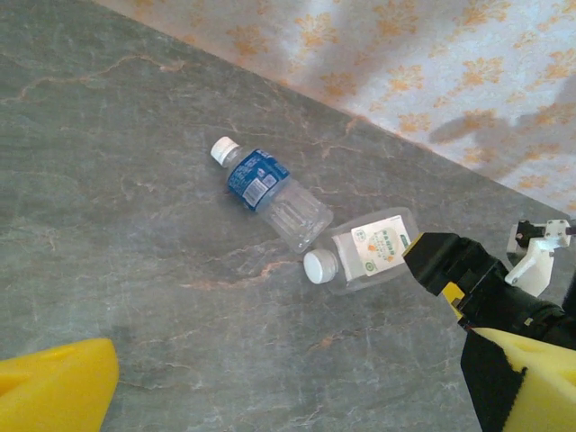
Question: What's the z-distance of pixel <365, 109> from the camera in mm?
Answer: 553 millimeters.

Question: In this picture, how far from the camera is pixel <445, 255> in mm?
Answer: 337 millimeters.

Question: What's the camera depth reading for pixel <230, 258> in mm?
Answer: 411 millimeters.

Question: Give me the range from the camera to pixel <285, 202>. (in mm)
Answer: 390 millimeters.

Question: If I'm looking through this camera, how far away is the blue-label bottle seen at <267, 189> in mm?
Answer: 388 millimeters.

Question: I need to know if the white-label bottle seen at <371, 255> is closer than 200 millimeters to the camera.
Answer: No.

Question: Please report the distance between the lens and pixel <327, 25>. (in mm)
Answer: 434 millimeters.

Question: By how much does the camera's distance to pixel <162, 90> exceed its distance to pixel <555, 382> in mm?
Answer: 377 millimeters.

